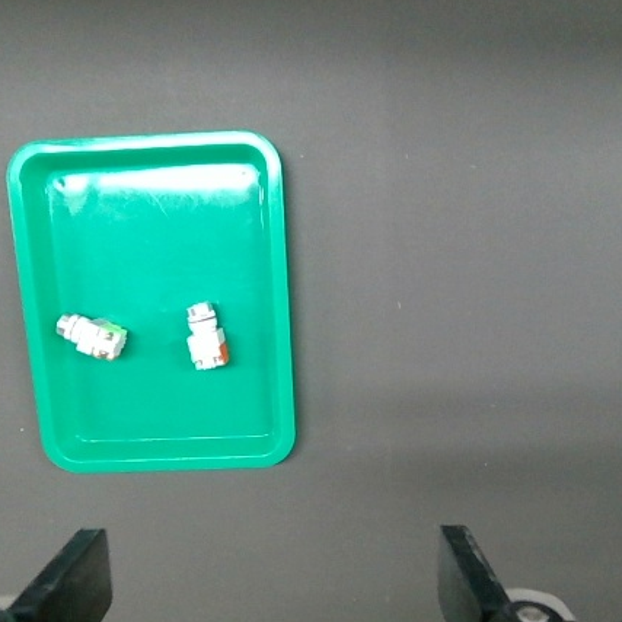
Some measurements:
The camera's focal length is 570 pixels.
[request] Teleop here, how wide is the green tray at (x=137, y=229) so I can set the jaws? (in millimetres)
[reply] roughly 267 millimetres
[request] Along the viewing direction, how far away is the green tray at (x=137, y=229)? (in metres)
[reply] roughly 0.572 metres
